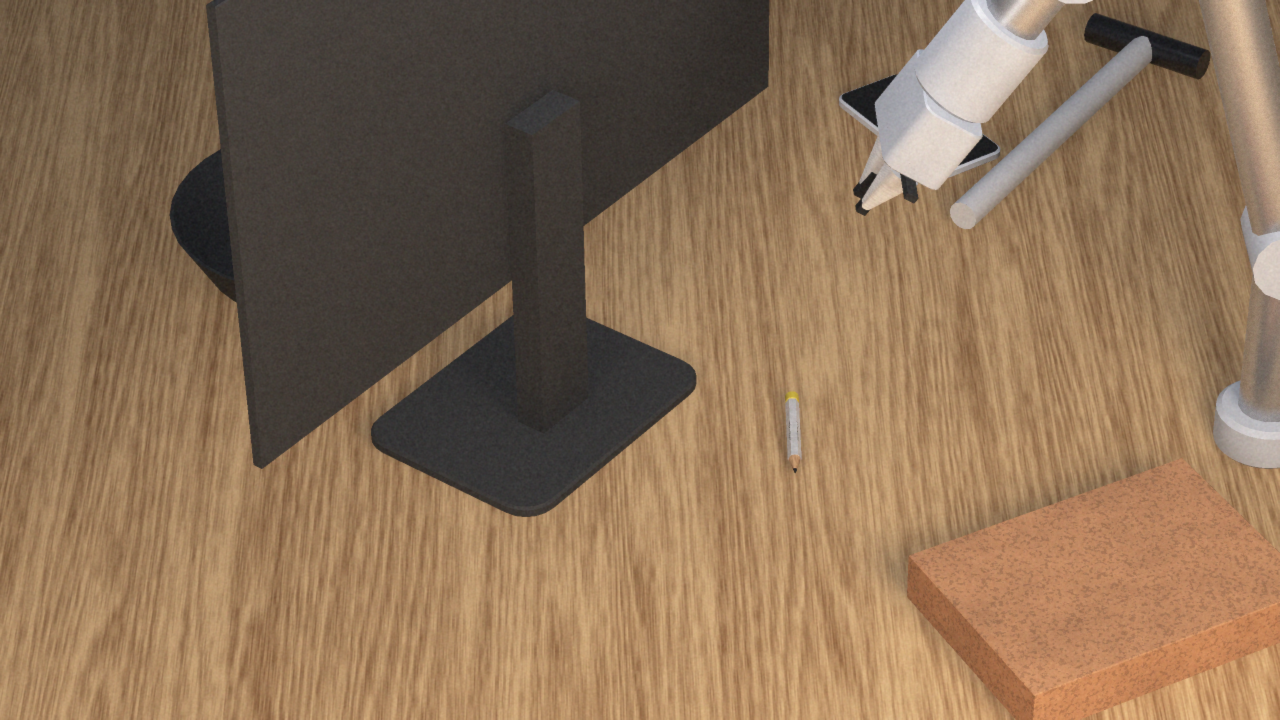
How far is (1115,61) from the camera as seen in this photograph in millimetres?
3040

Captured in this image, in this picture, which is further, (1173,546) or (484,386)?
(484,386)

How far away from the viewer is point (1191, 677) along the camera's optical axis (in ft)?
8.046

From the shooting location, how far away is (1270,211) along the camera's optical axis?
2.509 metres

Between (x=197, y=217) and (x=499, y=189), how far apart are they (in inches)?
16.74

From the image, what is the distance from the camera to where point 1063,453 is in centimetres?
265.3

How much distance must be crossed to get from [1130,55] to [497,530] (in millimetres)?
800

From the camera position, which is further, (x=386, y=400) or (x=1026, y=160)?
(x=1026, y=160)

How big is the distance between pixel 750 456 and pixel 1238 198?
1.739 ft

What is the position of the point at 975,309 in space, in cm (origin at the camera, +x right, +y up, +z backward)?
(26.6, 4.0, -279.9)

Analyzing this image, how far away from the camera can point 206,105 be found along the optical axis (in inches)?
120.17

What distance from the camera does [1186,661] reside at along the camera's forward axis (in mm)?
2440

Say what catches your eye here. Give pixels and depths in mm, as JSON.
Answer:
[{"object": "hammer", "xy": [1081, 107], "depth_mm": 2988}]

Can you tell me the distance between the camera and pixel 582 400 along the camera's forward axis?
2.693m

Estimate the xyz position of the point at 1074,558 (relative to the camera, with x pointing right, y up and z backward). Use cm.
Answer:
(30.7, -14.0, -249.4)

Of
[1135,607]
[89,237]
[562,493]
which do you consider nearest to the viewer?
[1135,607]

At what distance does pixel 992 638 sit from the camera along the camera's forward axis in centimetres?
242.8

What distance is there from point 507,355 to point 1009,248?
43.0 cm
